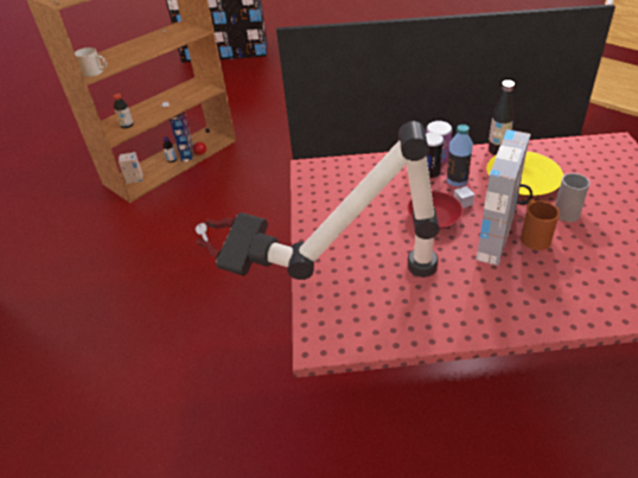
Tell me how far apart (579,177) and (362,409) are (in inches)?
38.47

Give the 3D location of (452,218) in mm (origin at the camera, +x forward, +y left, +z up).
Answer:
(1416, -355, 53)

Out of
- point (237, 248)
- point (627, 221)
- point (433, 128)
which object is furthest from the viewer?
point (433, 128)

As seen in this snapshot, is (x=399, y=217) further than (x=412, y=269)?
Yes

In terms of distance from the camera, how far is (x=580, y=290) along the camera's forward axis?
122.1 centimetres

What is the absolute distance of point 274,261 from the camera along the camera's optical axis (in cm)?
117.6

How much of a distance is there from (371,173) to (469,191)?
1.554ft

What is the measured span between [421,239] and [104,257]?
163.0 centimetres

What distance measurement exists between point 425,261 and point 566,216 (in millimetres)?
426

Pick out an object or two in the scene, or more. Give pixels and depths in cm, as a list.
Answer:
- bottle (459,158): 145.8 cm
- mug (572,197): 133.1 cm

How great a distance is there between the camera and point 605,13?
1.67 m

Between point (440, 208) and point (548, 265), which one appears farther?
point (440, 208)

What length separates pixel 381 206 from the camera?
1.49 m

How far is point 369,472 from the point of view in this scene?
1629 mm

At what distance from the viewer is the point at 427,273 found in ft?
4.18

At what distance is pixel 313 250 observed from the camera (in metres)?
1.14

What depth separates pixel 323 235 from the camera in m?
1.12

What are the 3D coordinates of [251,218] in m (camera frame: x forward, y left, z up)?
(1.215, 0.148, 0.046)
